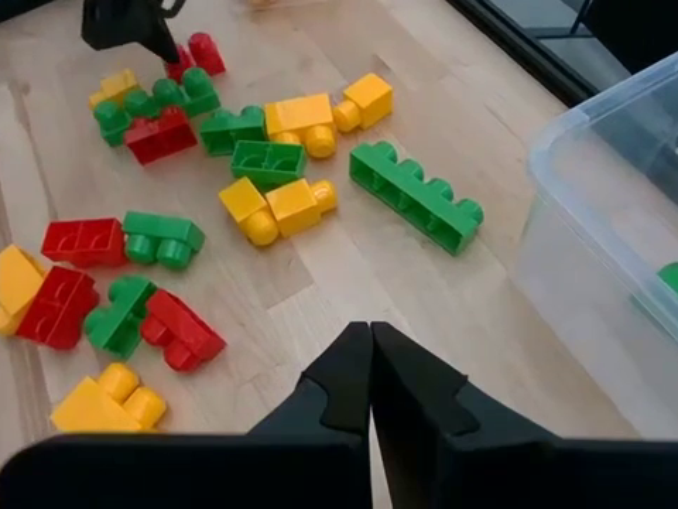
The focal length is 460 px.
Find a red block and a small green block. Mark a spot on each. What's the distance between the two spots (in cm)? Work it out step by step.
Red block: at (82, 242), depth ≈ 39.2 cm
Small green block: at (115, 320), depth ≈ 35.7 cm
Gap across the image ≈ 7.6 cm
Depth gap = 39.2 − 35.7 = 3.5 cm
Straight-line distance = √(gap across the image² + depth gap²) = √(7.6² + 3.5²) = 8.4 cm
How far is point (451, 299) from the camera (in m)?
0.37
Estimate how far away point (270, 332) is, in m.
0.37
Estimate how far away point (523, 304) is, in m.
0.36
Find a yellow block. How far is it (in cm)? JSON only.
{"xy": [17, 267], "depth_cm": 39.0}
